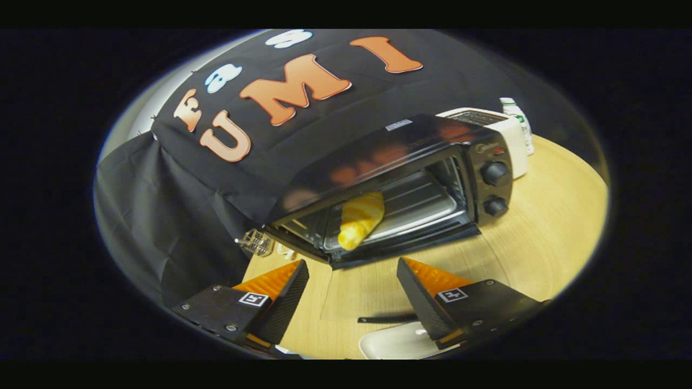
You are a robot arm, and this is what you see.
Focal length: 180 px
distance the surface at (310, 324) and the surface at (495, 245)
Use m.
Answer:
Estimated: 0.389 m.
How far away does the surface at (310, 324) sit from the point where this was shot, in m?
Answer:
Its depth is about 0.282 m.
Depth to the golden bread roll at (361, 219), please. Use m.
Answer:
Estimated at 0.277 m.
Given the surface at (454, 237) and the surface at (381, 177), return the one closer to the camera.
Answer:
The surface at (381, 177) is in front.
